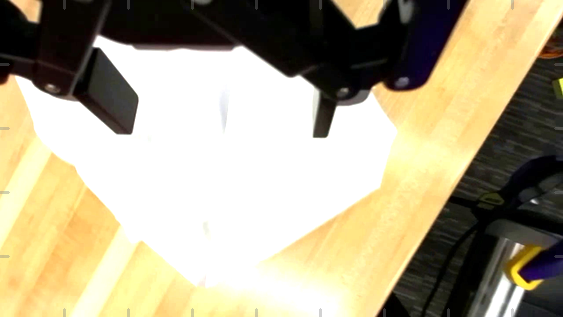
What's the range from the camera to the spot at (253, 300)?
About 13.9 in
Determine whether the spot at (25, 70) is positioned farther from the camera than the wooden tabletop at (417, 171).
No
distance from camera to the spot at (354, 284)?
About 13.7 in
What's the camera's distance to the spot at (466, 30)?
About 13.3 in
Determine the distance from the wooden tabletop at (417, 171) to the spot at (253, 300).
About 8.9 in
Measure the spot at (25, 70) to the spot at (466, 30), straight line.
About 14.8 in
